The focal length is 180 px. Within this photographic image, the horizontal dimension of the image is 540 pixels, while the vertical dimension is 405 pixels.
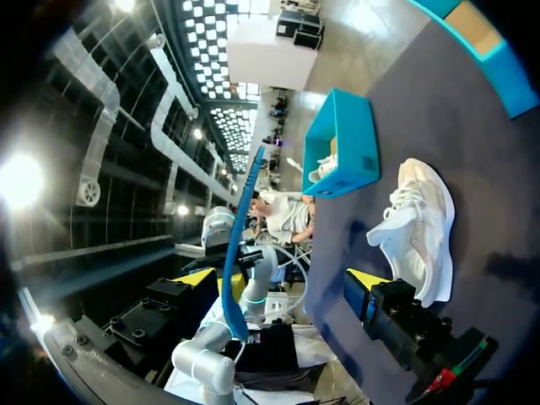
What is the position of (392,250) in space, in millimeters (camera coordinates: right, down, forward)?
(193, 74, 260)

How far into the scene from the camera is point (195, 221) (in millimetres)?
7677

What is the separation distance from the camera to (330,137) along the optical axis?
77.3 cm

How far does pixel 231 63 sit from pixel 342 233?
19.273 ft

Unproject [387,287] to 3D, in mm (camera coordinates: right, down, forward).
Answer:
(52, 39, 69)

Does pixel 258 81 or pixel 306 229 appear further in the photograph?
pixel 258 81

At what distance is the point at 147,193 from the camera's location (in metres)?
4.768

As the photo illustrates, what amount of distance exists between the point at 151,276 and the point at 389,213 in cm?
744.6

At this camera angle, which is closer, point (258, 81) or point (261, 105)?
point (258, 81)

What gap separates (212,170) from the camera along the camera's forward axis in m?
8.114

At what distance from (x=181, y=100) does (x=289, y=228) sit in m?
6.861

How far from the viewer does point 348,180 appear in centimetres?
49.8

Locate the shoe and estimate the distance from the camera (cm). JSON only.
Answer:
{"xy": [418, 228], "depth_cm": 20.5}

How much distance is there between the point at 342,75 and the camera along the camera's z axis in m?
2.249

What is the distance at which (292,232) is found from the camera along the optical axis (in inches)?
66.74

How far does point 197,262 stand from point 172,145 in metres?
7.053

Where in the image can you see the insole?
(229, 274)

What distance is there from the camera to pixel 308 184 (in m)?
0.776
